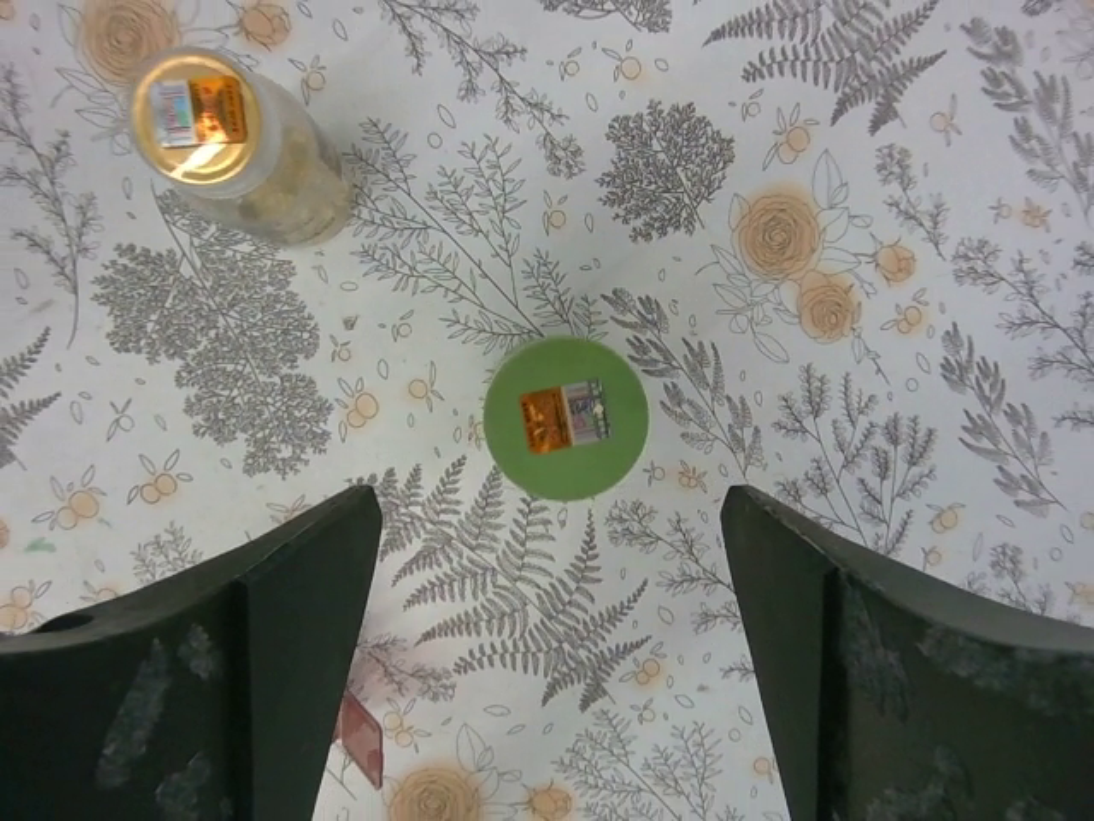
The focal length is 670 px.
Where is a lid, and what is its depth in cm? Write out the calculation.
Position in the image: (195, 112)
Edge pixels: (196, 48), (196, 185)
Size in pixels = 185 - 48 = 137 px
Actual size: about 3.8 cm
Depth = focal length * actual size / size in pixels = 670 * 3.8 / 137 = 18.6 cm
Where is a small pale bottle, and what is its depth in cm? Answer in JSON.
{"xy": [233, 141], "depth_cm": 19.3}
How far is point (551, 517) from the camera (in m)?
0.31
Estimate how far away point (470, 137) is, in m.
0.29
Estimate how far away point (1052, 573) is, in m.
0.33
